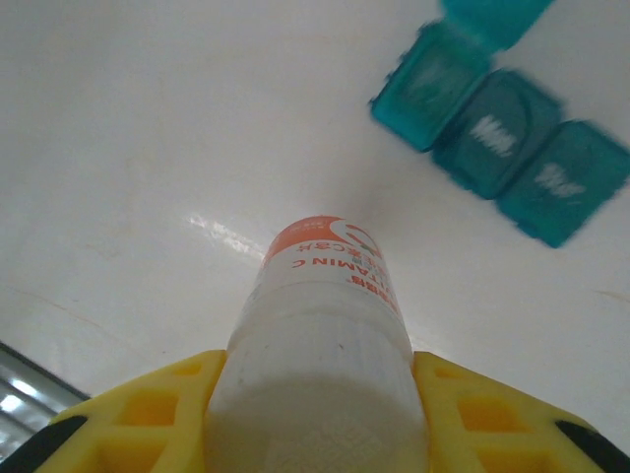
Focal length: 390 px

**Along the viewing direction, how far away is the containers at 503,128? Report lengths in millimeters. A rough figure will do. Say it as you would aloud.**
one hundred thirty millimetres

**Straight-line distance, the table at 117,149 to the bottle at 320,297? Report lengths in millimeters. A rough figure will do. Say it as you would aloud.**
one hundred sixty-three millimetres

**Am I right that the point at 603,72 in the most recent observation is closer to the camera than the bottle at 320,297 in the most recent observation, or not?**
no

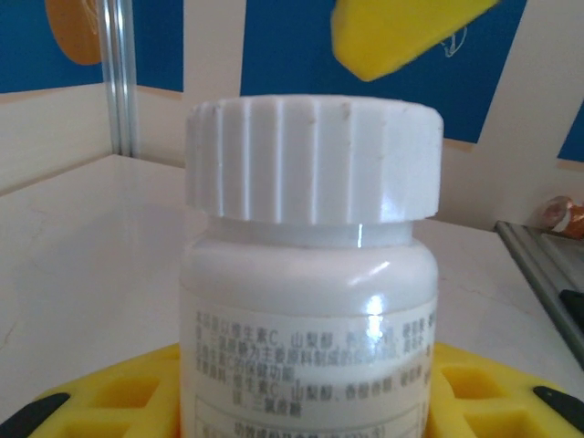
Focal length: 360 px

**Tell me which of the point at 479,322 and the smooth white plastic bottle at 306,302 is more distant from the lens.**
the point at 479,322

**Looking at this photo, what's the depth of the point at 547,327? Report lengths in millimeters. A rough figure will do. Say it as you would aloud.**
three hundred seventy-eight millimetres

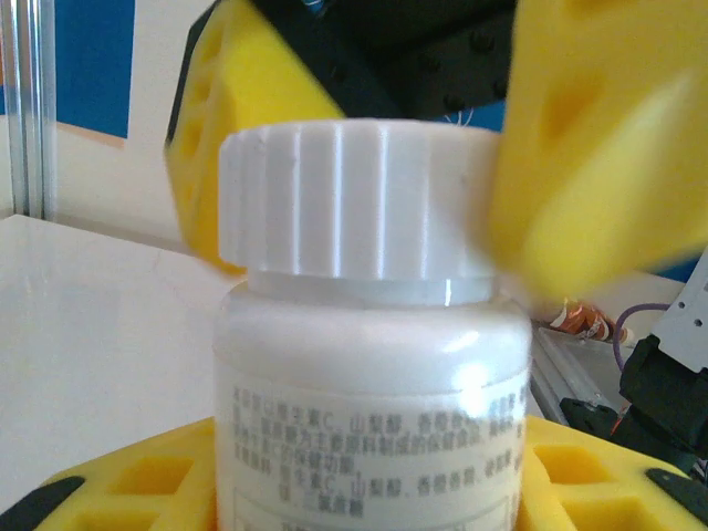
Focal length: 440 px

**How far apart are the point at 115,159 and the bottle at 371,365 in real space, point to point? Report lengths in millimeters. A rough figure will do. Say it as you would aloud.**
six hundred eighty-seven millimetres

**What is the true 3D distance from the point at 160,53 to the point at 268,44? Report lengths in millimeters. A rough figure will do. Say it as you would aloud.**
five hundred seventy millimetres

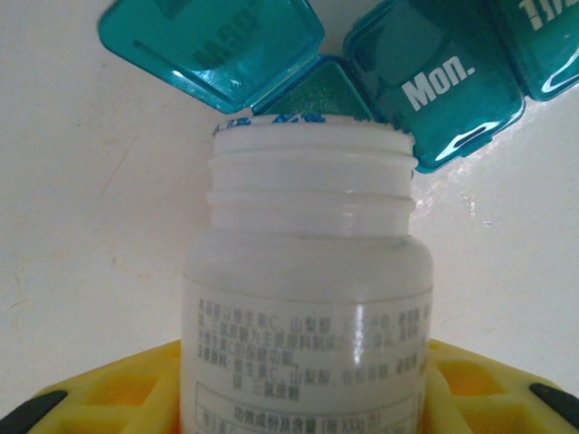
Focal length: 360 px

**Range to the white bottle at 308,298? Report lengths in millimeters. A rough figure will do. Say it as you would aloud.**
forty-nine millimetres

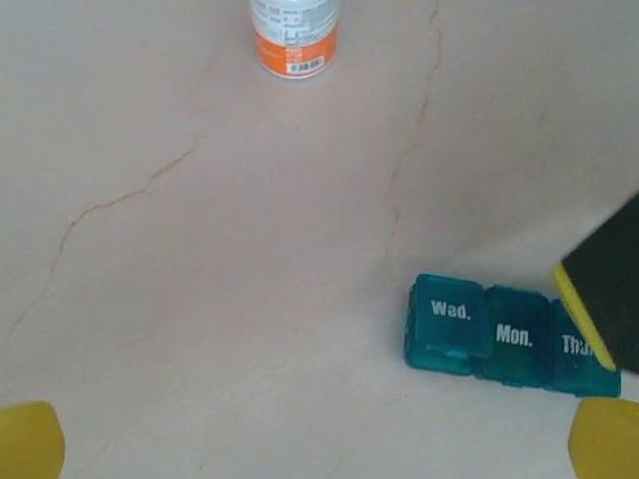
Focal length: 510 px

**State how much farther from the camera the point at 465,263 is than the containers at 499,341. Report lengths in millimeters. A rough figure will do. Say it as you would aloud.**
thirty-two millimetres

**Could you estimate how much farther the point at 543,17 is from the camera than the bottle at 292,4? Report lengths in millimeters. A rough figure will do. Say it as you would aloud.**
seventy millimetres

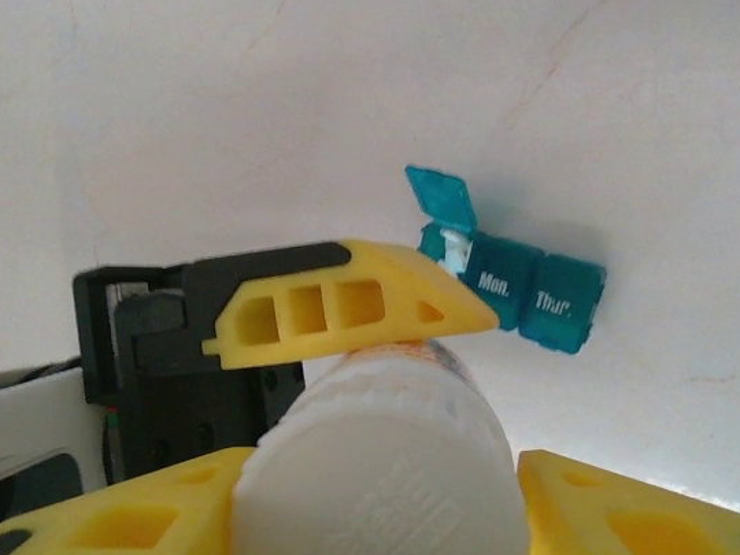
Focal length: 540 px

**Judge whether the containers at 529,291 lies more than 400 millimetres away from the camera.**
no

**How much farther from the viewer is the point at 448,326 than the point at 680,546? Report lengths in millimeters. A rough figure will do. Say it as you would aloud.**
fifty millimetres

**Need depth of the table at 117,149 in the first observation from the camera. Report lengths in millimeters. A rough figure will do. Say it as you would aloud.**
one hundred ninety-five millimetres

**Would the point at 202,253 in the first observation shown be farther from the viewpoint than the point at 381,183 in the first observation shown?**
yes

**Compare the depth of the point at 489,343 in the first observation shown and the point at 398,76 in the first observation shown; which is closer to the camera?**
the point at 398,76 in the first observation shown

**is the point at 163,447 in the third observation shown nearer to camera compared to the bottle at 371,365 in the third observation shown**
no

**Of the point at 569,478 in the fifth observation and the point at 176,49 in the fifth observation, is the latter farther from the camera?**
yes

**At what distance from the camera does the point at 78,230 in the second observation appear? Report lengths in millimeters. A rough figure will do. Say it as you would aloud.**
four hundred thirty-three millimetres

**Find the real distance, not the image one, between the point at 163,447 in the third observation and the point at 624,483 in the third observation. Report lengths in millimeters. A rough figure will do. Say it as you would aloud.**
seventy-one millimetres

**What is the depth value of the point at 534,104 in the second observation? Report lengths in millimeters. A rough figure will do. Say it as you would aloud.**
five hundred forty-seven millimetres

